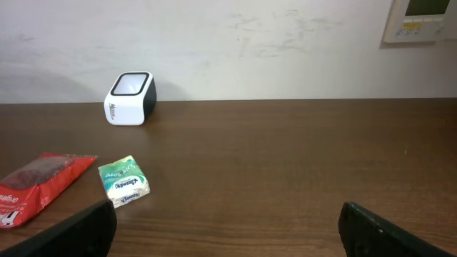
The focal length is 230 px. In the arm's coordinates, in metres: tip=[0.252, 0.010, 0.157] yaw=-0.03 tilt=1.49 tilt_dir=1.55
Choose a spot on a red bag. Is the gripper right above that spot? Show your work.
Red bag: pixel (36, 184)
Spot straight below the gripper: below the image
Error right in the image: about -0.266 m
Error up in the image: about 0.165 m
Image right, in the arm's axes = (cos(yaw), sin(yaw)) = (cos(-0.03), sin(-0.03)) = (1.000, -0.030)
Image up, in the arm's axes = (-sin(yaw), cos(yaw)) = (0.030, 1.000)
Move = error right * image right + error up * image up = -0.266 * (1.000, -0.030) + 0.165 * (0.030, 1.000) = (-0.261, 0.173) m
Target = tip + move = (0.252, 0.010) + (-0.261, 0.173) = (-0.009, 0.183) m
Distance to move = sqrt((-0.261)^2 + 0.173^2) = 0.313 m
Lined up (within 0.02 m)? 0.313 >= 0.02, so no
